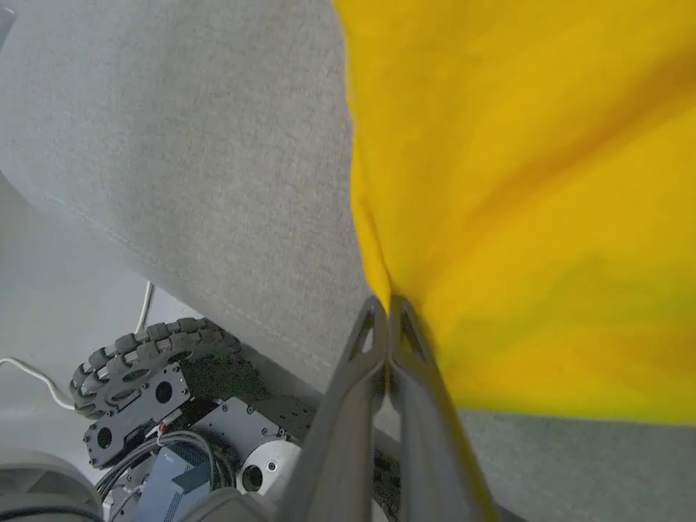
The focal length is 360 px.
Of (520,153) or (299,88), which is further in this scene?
(299,88)

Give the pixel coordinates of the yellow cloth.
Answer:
[578, 181]

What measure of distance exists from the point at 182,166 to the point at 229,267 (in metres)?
0.061

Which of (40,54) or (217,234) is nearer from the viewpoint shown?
(217,234)

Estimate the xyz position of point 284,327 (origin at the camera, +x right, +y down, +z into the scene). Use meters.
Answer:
(-0.028, 0.030, 0.163)

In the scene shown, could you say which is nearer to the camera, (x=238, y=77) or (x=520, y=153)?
(x=520, y=153)

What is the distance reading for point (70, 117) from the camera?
246 mm

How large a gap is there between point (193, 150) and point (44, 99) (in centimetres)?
16.5

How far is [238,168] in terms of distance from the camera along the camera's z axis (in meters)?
0.180

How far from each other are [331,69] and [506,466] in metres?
0.175

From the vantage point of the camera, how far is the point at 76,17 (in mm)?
263

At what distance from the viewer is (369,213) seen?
13.3cm

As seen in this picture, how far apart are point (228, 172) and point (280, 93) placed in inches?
1.82

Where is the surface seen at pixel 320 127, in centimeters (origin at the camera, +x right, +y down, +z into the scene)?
(-1.2, -5.9, 16.0)

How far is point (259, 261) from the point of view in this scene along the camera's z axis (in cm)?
17.5

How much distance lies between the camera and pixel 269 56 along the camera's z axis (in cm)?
17.3

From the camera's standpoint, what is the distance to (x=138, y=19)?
22.6 cm

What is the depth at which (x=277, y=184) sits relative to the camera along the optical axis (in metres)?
0.171
